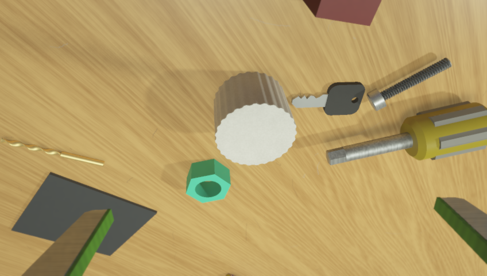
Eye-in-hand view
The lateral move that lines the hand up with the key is 4 centimeters to the right.
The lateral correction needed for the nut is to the left.
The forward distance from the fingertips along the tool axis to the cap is 5 centimeters.
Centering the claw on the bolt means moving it 8 centimeters to the right and 2 centimeters up.
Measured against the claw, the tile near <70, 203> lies left.
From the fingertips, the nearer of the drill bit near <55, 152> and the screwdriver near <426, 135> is the screwdriver.
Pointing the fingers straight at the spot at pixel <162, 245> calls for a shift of 8 centimeters to the left and 12 centimeters down.
